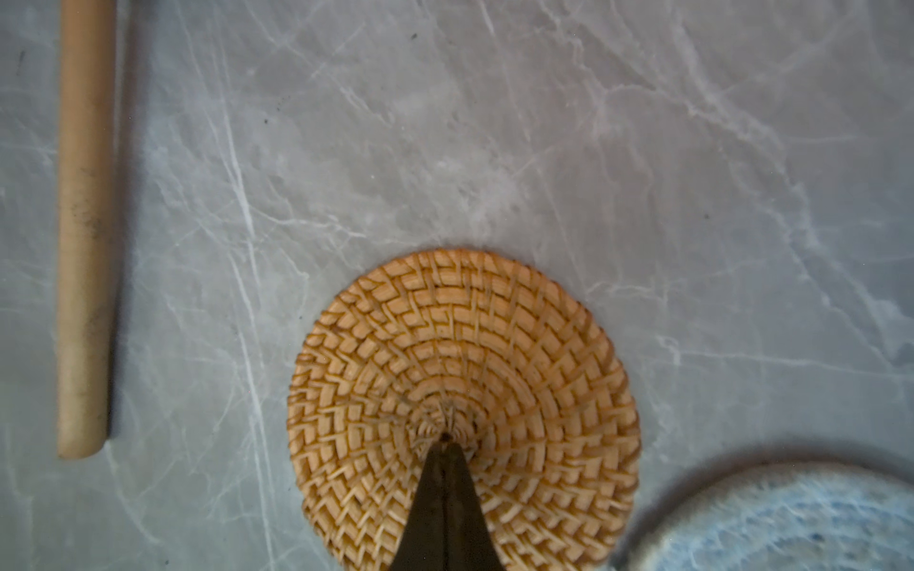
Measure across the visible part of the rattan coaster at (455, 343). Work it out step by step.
Physical span ≈ 10.5 cm
Edges: (289, 409), (635, 409)
Apparent span = 635 − 289 = 346 px
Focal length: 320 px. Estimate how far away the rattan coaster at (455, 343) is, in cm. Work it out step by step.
Depth = focal length × physical span / apparent span = 320 × 10.5 / 346 = 9.7 cm
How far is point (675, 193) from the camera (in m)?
0.09
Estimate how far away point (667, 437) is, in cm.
9.3
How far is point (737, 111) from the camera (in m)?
0.09
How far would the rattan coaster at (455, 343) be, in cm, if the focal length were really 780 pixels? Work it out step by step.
Depth = focal length × physical span / apparent span = 780 × 10.5 / 346 = 23.7 cm
